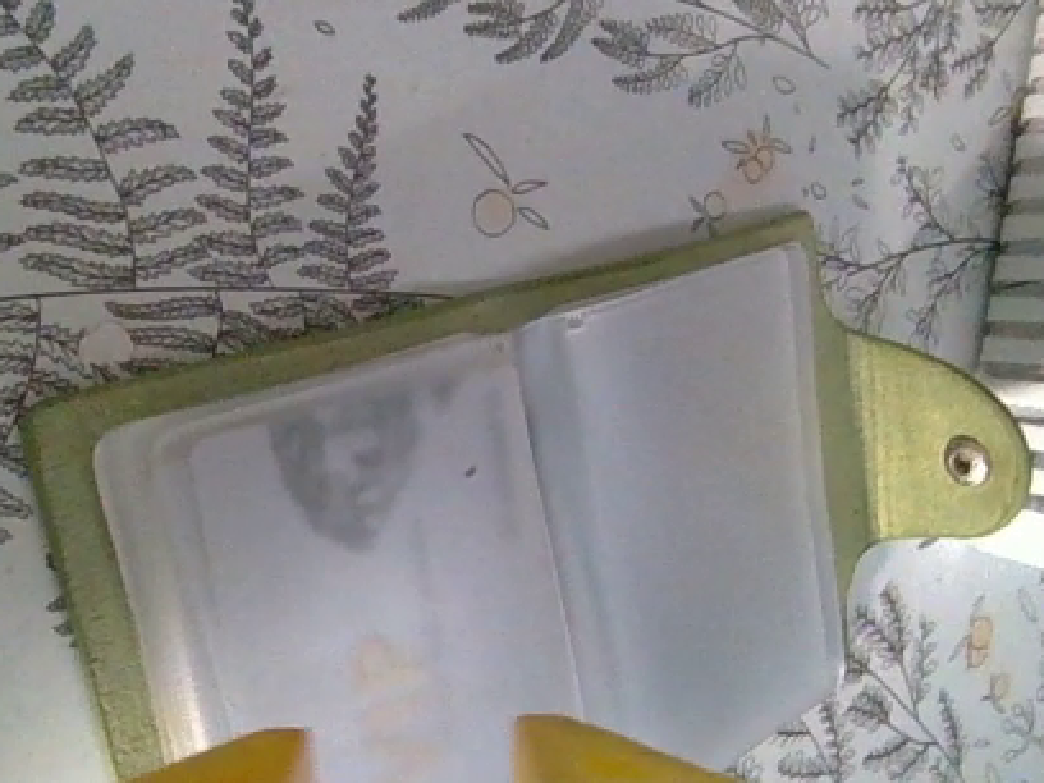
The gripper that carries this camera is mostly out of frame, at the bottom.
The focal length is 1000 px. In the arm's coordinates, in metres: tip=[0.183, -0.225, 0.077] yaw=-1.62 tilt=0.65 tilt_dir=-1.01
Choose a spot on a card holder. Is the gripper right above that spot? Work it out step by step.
Card holder: pixel (694, 482)
Spot straight below the gripper: (211, 624)
Error right in the picture ≈ 0.091 m
Error up in the picture ≈ 0.011 m
Picture right, in the arm's axes = (cos(yaw), sin(yaw)) = (cos(-1.62), sin(-1.62)) = (-0.049, -0.999)
Picture up, in the arm's axes = (-sin(yaw), cos(yaw)) = (0.999, -0.049)
Move = error right × picture right + error up × picture up = 0.091 × (-0.049, -0.999) + 0.011 × (0.999, -0.049) = (0.007, -0.091) m
Goal = tip + move = (0.183, -0.225) + (0.007, -0.091) = (0.190, -0.316) m
Distance to move = √(0.007² + (-0.091)²) = 0.091 m
Lined up (within 0.02 m)? 0.091 ≥ 0.02, so no
